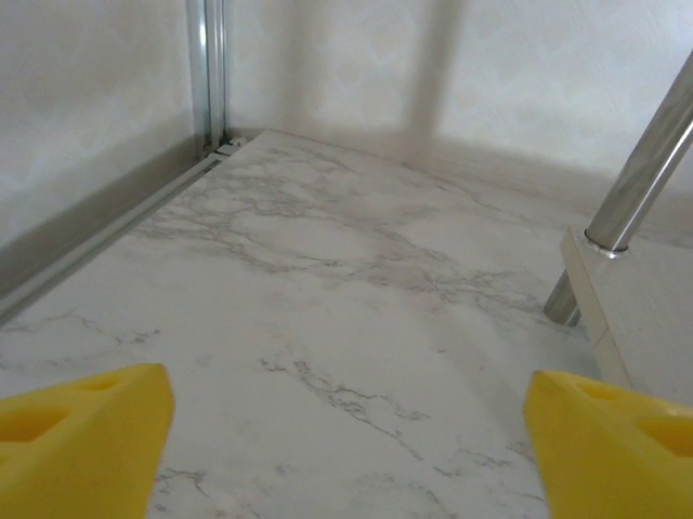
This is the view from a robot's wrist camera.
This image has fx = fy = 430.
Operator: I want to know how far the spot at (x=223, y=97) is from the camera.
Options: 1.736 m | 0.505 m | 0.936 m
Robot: 0.505 m
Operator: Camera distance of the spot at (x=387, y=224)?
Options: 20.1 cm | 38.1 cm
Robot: 38.1 cm
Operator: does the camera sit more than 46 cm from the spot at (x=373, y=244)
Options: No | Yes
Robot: No
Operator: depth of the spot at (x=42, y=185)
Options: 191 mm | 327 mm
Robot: 327 mm
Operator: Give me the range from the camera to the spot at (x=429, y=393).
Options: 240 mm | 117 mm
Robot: 240 mm
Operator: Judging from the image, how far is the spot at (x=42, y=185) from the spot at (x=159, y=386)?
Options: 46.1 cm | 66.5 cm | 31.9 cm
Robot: 31.9 cm
